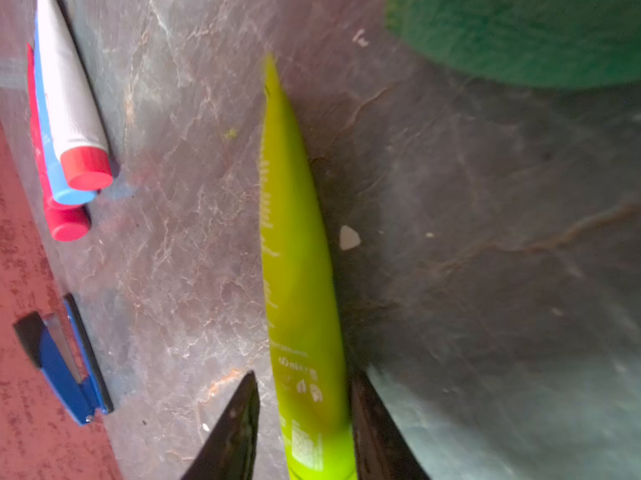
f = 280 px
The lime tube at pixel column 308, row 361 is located 11 mm from the end effector's fingertips.
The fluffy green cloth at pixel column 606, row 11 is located 114 mm from the end effector's fingertips.
